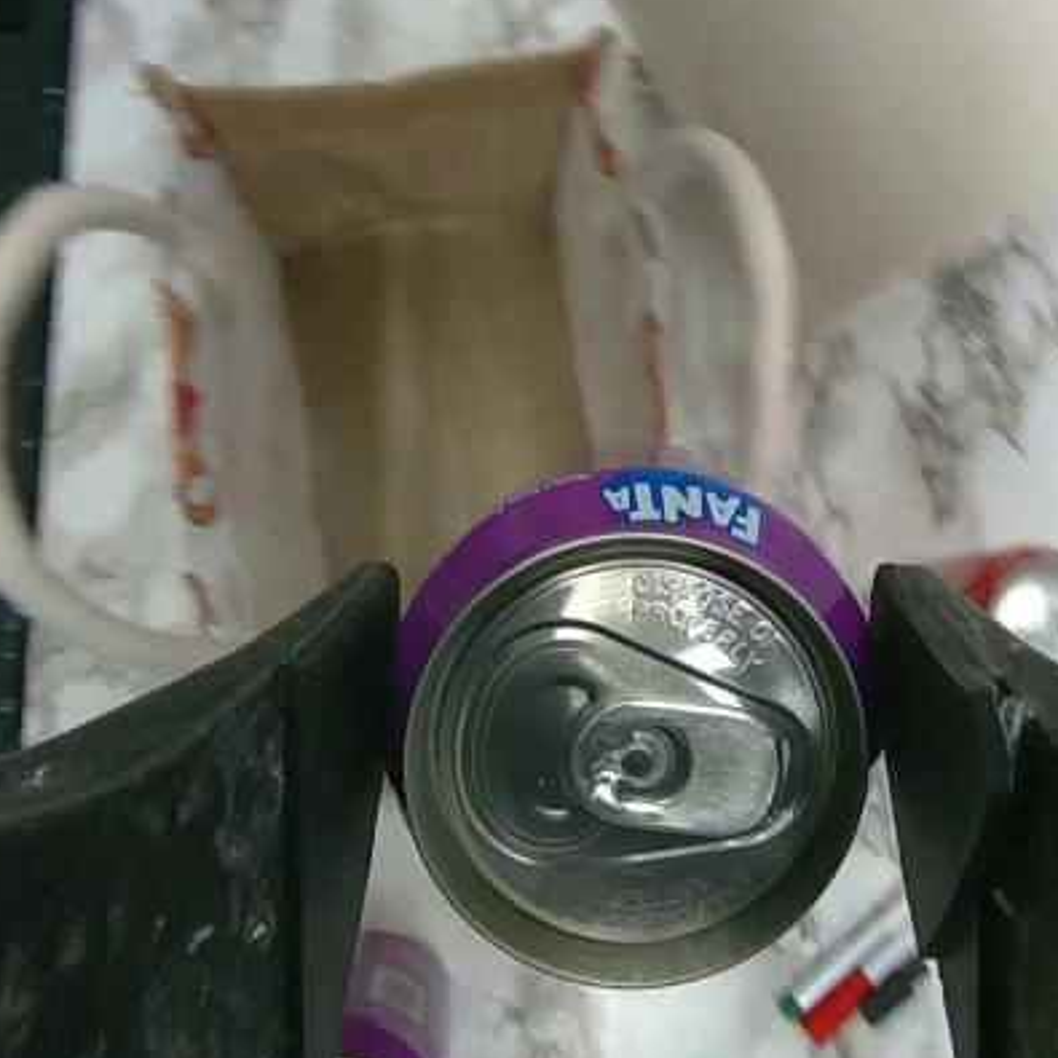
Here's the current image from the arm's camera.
4 centimeters of clearance, enough for the purple beverage can located at x=636, y=689?
A: No
B: Yes
A
How far is the purple beverage can located at x=636, y=689 from me, looking through this camera?
A: 12.0 centimeters
B: 7.7 centimeters
C: 4.9 centimeters
D: 18.7 centimeters
A
How far away does the red can located at x=1035, y=590 sit from the point where this was shot?
A: 36.3 centimeters
B: 87.5 centimeters
C: 56.4 centimeters
D: 23.4 centimeters
A
